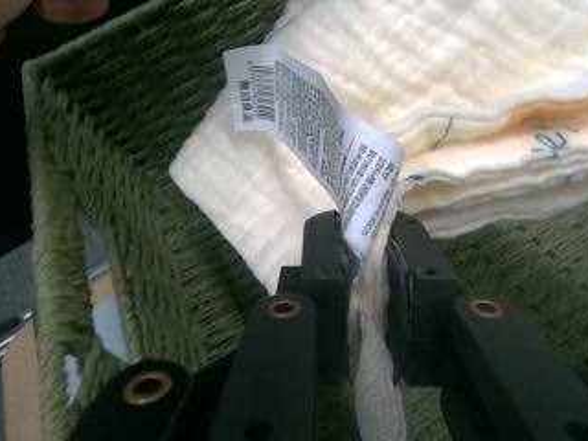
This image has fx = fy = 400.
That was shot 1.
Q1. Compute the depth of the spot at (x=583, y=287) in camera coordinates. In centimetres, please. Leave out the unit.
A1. 18.5

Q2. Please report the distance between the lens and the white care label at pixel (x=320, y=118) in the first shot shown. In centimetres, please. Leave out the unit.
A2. 9.9

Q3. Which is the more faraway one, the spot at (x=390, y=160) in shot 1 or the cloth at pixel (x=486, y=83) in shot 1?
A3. cloth at pixel (x=486, y=83) in shot 1

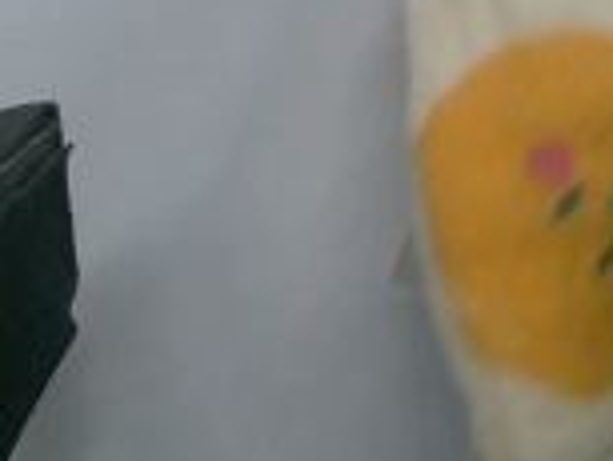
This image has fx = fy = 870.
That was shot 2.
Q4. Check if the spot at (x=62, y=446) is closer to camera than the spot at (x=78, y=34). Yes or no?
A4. Yes.

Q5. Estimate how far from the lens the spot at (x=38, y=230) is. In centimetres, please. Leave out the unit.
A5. 9.0

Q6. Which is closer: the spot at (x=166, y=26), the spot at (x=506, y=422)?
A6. spot at (x=506, y=422)

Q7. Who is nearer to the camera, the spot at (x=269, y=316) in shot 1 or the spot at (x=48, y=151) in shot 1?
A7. spot at (x=269, y=316) in shot 1

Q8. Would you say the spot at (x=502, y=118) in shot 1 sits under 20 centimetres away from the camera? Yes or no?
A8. Yes.

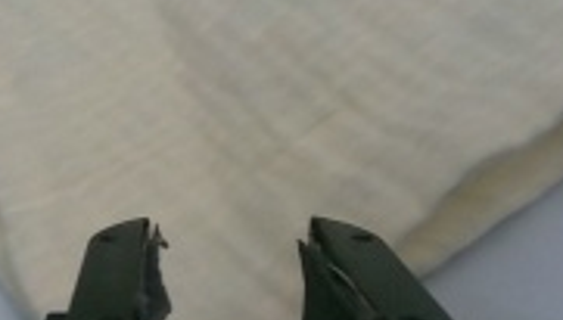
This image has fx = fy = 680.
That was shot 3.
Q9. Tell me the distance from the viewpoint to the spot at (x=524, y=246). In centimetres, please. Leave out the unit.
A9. 17.4

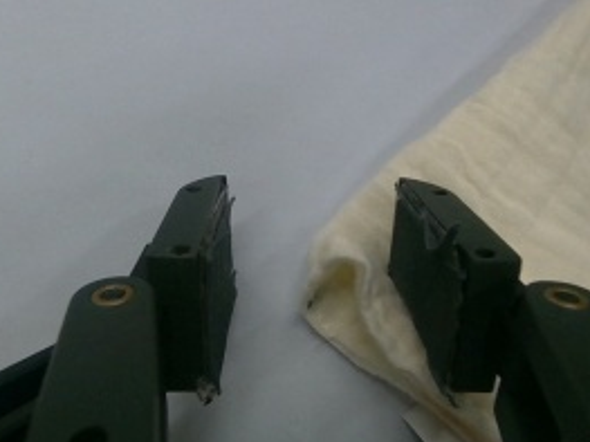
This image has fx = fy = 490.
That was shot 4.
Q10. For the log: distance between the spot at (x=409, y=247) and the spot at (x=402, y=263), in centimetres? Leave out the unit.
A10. 0.4

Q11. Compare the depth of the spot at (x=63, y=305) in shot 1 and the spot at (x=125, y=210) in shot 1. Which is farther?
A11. spot at (x=125, y=210) in shot 1

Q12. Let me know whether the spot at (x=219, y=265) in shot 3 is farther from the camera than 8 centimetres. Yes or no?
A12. Yes.

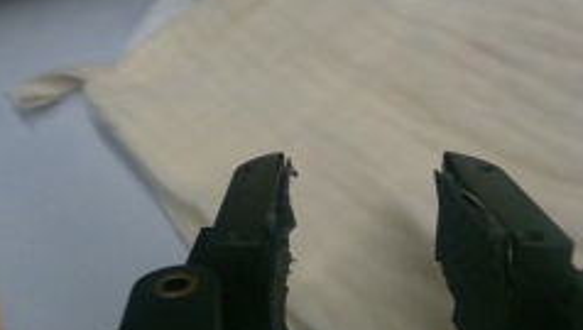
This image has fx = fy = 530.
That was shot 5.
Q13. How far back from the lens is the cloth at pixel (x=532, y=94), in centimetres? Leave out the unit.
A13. 14.9

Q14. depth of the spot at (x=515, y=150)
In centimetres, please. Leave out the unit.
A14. 14.2

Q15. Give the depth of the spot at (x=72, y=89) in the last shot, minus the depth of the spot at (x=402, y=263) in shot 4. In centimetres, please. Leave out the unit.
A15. 8.9

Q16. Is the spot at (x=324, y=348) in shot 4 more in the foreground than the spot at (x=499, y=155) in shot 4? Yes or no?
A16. Yes.

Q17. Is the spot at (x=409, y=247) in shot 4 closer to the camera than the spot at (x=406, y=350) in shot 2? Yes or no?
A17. Yes.

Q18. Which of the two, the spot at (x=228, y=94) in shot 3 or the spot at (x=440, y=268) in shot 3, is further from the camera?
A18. spot at (x=228, y=94) in shot 3

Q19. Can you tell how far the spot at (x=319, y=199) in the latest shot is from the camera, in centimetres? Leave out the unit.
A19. 14.6

